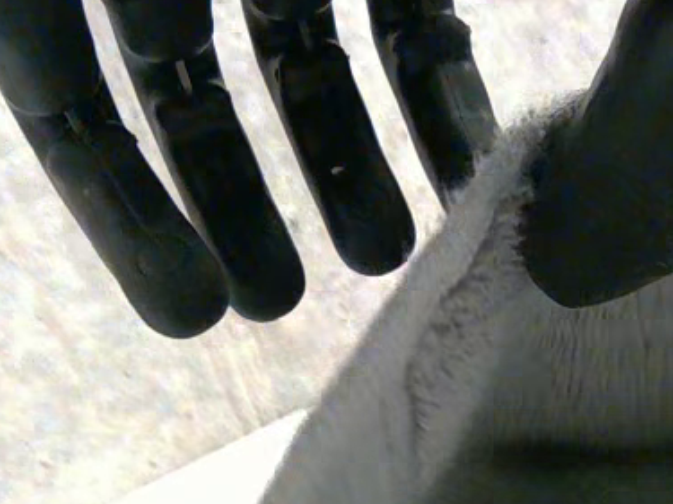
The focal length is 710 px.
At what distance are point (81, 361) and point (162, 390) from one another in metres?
0.064

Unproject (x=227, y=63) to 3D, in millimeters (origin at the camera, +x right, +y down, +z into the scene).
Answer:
(-91, -158, 620)

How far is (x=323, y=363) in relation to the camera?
0.619m

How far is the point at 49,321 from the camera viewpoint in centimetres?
52.9

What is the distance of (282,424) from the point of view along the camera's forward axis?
0.581m

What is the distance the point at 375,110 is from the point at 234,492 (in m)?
0.380

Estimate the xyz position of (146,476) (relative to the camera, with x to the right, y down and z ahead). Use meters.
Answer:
(-0.148, 0.175, 0.542)

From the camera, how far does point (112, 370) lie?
1.781 ft

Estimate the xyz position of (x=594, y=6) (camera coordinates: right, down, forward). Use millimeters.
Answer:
(298, -282, 822)

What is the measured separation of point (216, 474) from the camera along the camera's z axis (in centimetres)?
50.7

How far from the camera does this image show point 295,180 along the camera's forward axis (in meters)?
0.630

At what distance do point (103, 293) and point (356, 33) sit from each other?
33.2 centimetres

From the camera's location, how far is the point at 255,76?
0.626 metres

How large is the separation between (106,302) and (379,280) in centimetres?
24.0

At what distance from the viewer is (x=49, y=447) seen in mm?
516

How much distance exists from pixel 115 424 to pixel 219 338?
105 mm

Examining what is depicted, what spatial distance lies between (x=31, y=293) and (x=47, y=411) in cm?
8.8

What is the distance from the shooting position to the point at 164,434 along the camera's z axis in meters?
0.552
